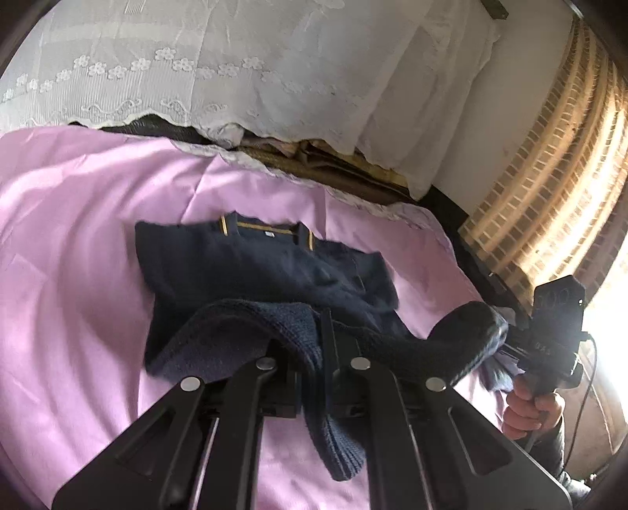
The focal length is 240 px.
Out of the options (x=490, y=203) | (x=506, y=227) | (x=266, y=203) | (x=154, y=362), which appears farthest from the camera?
(x=490, y=203)

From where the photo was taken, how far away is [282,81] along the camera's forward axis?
1.509 feet

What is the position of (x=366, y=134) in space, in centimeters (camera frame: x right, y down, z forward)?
(15.4, -34.8, 60.8)

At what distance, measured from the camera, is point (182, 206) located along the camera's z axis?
321mm

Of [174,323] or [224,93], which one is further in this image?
[224,93]

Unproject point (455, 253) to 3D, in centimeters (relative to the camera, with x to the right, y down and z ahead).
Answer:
(58.0, -1.6, 85.0)

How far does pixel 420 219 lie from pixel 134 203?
2.461 ft

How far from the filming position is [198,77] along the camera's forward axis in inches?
15.58

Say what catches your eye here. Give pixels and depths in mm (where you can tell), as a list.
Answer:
- light blue cloth (499, 369): 321 mm
- small navy knit cardigan (251, 270): 285 mm
- pink sheet (70, 274)
- white lace curtain (235, 66)

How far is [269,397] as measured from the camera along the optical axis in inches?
2.71

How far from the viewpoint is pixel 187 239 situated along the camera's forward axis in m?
0.269

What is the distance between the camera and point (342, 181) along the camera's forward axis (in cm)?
71.0

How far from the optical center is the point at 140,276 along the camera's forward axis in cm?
20.7

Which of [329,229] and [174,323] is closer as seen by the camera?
[174,323]

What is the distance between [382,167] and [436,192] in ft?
1.133

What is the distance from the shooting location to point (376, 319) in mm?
321

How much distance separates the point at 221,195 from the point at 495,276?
36.11 inches

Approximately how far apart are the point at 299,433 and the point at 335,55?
703 millimetres
